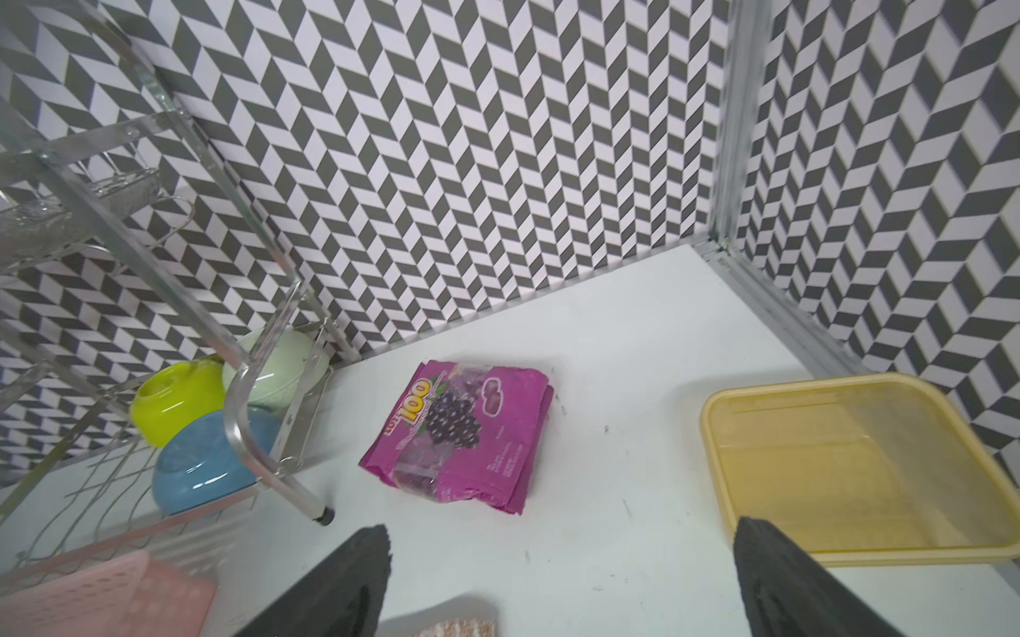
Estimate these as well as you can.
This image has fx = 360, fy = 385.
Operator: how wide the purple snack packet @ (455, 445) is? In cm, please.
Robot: approx. 15.8 centimetres
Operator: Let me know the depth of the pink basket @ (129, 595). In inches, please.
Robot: approx. 11.2 inches
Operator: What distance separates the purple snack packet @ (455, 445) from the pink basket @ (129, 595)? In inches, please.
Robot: approx. 10.8 inches
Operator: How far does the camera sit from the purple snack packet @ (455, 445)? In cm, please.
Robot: approx. 33.5 centimetres
